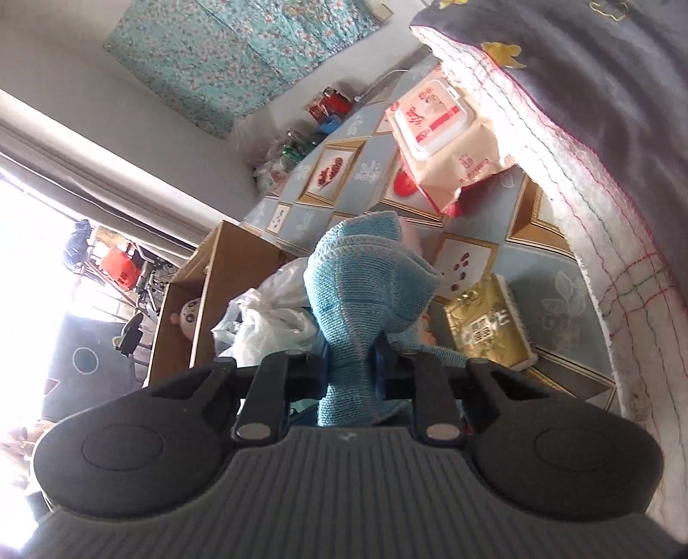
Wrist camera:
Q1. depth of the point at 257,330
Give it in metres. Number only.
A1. 0.296

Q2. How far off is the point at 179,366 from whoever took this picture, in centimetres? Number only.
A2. 58.6

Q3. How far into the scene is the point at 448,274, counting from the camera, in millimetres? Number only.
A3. 296

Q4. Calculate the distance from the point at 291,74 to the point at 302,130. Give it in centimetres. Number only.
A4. 40.0

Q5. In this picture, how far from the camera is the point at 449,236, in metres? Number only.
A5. 0.312

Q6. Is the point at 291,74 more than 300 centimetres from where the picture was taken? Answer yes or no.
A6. no

